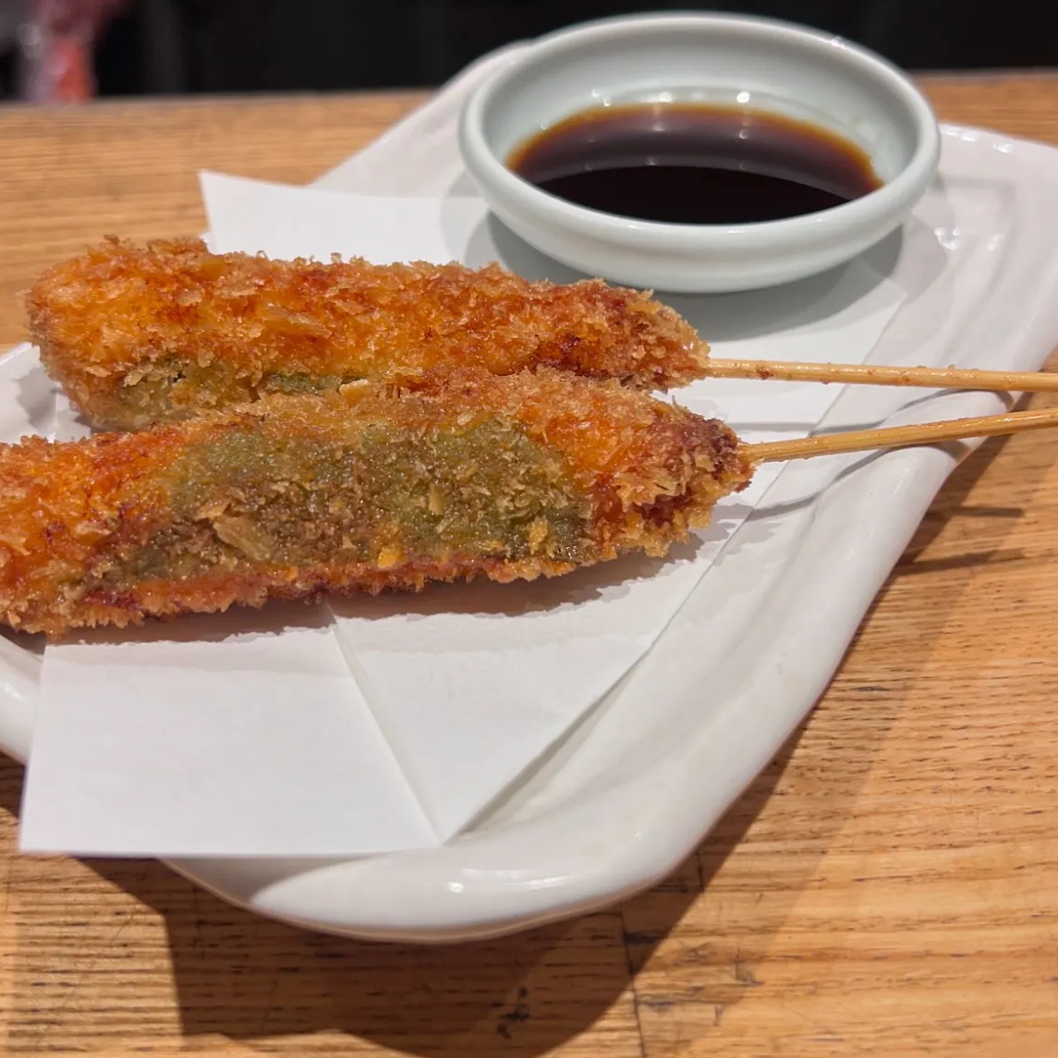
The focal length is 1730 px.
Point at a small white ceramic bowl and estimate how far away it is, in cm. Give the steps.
Location: (719, 80)
Endpoints: (459, 136), (938, 148)
Size in pixels = sqrt((938 - 459)**2 + (148 - 136)**2) = 479 px
Physical size ~ 8.9 cm
Depth = focal length * physical size / size in pixels = 1730 * 8.9 / 479 = 32.1 cm
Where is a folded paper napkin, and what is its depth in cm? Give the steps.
Location: (394, 659)
Endpoints: (75, 852), (873, 267)
Size in pixels = sqrt((873 - 75)**2 + (852 - 267)**2) = 989 px
Physical size ~ 13.8 cm
Depth = focal length * physical size / size in pixels = 1730 * 13.8 / 989 = 24.1 cm
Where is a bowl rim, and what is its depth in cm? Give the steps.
Location: (703, 235)
Endpoints: (459, 135), (938, 139)
Size in pixels = sqrt((938 - 459)**2 + (139 - 135)**2) = 479 px
Physical size ~ 8.3 cm
Depth = focal length * physical size / size in pixels = 1730 * 8.3 / 479 = 30.0 cm
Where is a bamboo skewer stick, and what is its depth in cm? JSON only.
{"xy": [901, 374], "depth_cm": 26.6}
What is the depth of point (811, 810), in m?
0.24
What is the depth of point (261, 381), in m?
0.27
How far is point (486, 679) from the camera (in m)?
0.24
